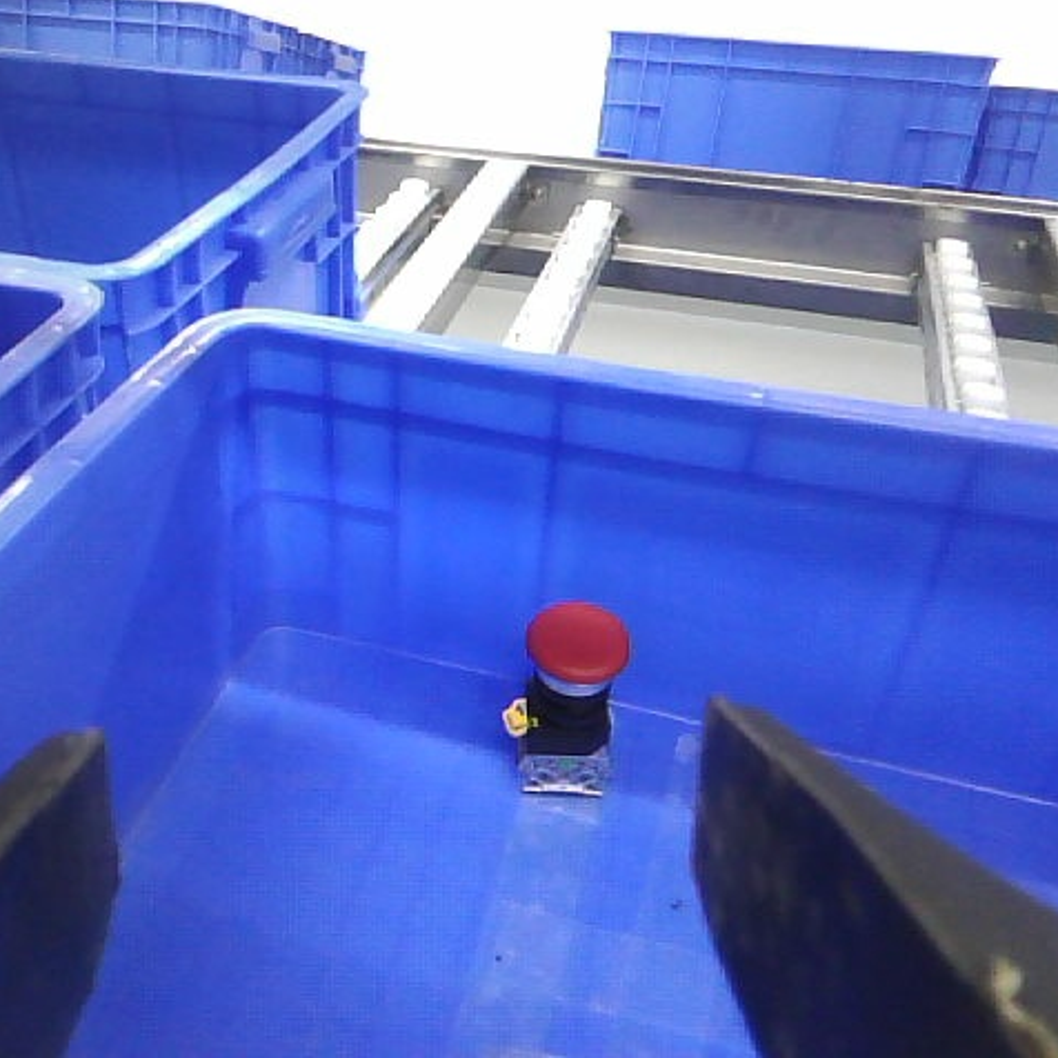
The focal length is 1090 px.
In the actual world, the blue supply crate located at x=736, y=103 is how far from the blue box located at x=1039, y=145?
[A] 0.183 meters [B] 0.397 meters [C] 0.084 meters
[B] 0.397 meters
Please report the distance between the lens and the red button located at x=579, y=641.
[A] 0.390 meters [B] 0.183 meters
[A] 0.390 meters
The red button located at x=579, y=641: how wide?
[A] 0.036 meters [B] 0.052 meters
[A] 0.036 meters
